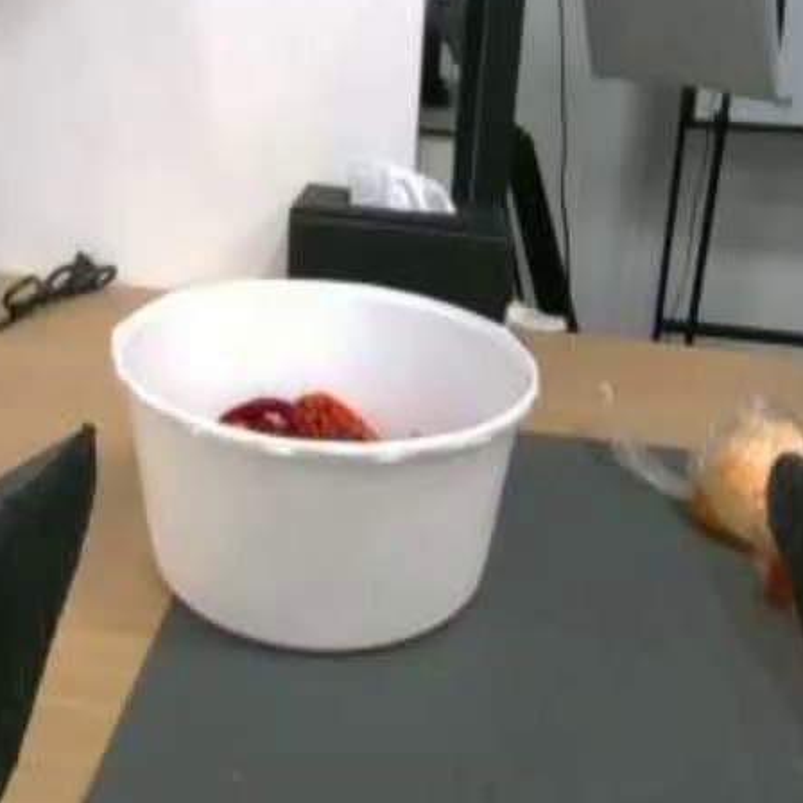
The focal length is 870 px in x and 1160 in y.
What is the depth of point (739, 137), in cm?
275.1
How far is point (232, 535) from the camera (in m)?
0.409
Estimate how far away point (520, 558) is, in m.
0.512
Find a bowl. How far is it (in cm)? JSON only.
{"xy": [328, 465], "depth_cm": 38.1}
